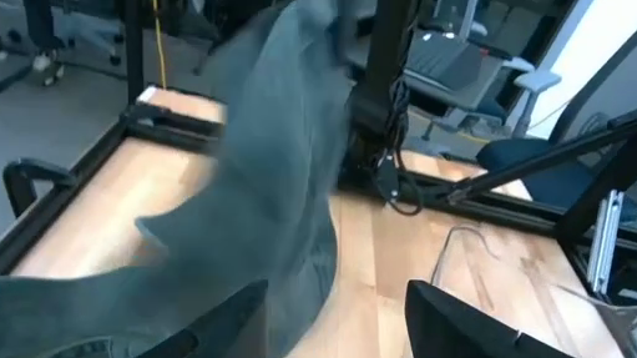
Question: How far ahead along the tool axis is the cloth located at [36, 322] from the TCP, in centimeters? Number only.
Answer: 20.0

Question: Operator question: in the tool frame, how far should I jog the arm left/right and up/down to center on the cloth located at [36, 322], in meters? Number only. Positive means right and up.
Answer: (-0.240, -0.143)

